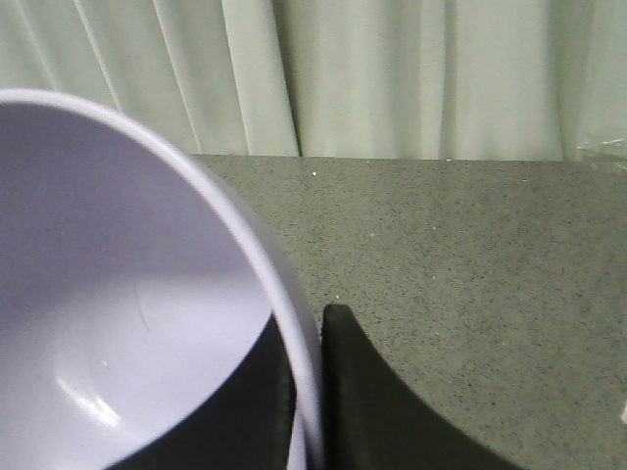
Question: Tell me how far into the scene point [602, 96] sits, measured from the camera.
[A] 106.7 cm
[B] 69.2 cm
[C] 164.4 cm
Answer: B

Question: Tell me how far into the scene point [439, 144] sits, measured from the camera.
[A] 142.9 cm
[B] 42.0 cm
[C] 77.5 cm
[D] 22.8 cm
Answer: C

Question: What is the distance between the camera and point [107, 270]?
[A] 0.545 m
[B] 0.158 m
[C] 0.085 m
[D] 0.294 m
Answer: B

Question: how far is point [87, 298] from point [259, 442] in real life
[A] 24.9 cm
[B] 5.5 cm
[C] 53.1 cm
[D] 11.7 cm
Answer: D

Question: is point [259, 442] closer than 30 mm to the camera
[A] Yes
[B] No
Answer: B

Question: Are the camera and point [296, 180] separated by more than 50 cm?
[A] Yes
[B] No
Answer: A

